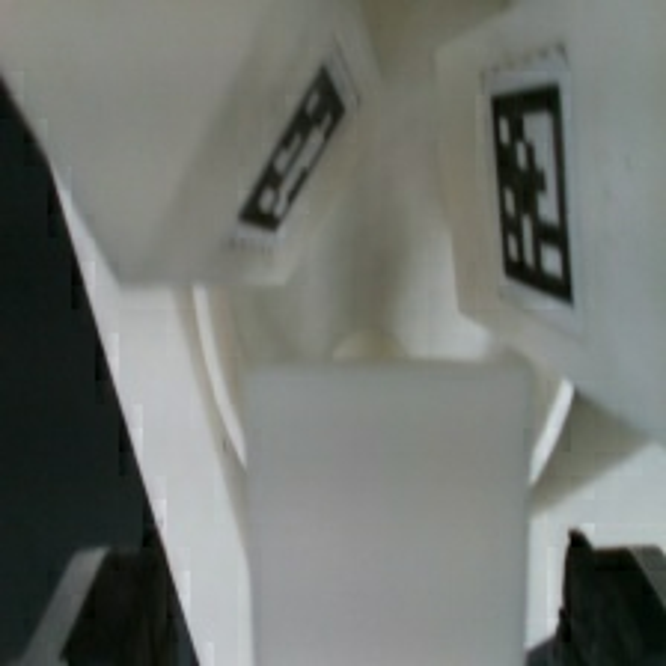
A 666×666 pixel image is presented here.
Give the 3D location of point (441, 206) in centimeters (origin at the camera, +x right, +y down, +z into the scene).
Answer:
(2.9, -1.9, 13.3)

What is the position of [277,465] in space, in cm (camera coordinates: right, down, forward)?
(-0.8, 1.0, 6.0)

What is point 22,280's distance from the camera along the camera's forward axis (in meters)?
0.150

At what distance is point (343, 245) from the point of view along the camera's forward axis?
13.5 centimetres

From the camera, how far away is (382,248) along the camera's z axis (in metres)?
0.135

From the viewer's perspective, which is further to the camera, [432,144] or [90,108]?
[432,144]

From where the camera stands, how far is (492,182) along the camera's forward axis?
3.89 inches

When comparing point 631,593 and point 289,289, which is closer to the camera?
point 631,593

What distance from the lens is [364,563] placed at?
0.202 ft

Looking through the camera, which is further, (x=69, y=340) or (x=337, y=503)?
(x=69, y=340)

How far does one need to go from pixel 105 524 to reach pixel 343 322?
9.2 centimetres

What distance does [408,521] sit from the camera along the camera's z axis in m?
0.061

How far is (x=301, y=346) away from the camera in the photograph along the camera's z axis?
0.139 metres

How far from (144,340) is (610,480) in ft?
0.395

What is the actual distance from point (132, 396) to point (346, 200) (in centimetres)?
6.4

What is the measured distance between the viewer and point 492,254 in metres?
0.102

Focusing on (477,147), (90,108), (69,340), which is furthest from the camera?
(69,340)

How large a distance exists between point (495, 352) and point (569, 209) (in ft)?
0.210

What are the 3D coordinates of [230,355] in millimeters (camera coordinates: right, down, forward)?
(-30, 4, 130)

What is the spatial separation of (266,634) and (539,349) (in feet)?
0.191

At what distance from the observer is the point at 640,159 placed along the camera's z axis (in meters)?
0.060

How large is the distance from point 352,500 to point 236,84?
33 mm

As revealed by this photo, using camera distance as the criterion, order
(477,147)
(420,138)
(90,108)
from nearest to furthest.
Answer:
(90,108), (477,147), (420,138)
